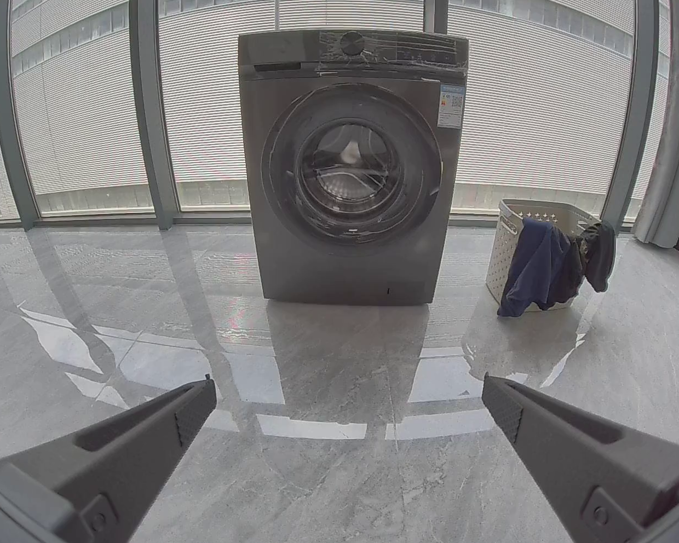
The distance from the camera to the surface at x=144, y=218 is 157 cm.
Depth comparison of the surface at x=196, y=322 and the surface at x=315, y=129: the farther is the surface at x=196, y=322.
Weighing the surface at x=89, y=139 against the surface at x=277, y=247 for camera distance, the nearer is the surface at x=277, y=247.
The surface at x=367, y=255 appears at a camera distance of 87 cm.
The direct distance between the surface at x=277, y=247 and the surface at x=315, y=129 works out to 37 cm.
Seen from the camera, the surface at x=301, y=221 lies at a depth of 82 cm.
